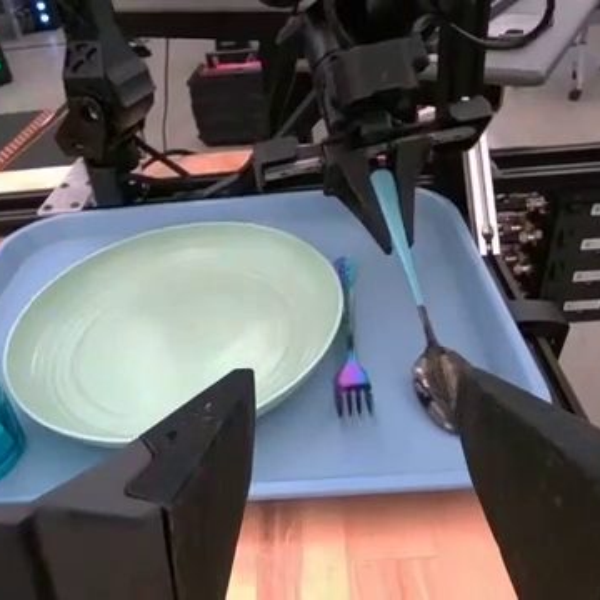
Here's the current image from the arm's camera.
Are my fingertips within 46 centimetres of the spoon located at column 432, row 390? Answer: Yes.
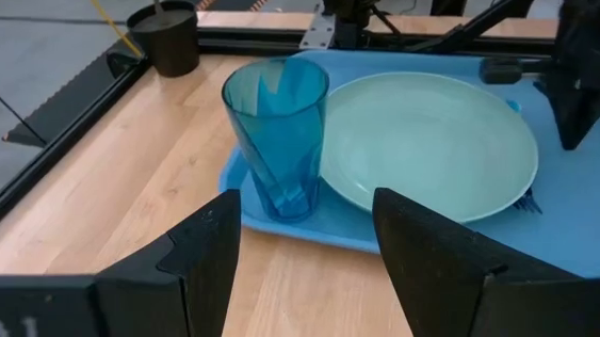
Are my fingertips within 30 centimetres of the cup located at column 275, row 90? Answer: Yes.
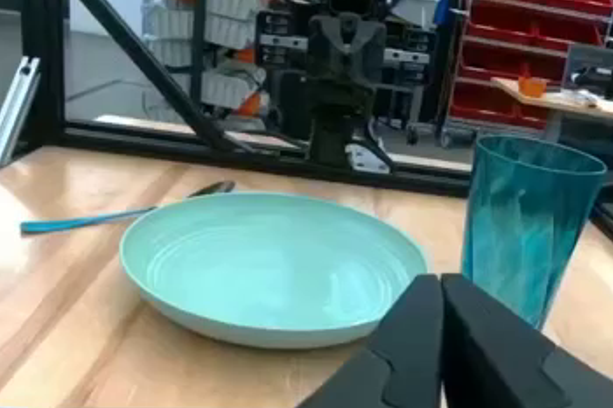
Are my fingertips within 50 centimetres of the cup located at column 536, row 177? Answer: Yes.
